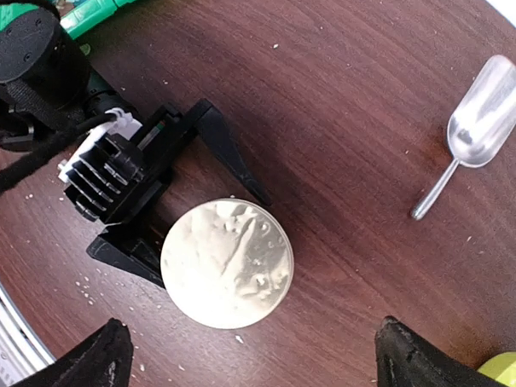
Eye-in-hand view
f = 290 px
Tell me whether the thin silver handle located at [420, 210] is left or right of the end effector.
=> right
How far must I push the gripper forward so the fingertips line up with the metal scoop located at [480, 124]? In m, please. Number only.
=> 0.145
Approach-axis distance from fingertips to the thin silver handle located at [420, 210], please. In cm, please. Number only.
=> 12.7
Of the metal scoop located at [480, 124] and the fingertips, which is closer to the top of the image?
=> the metal scoop located at [480, 124]
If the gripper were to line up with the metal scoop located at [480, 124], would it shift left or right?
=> right
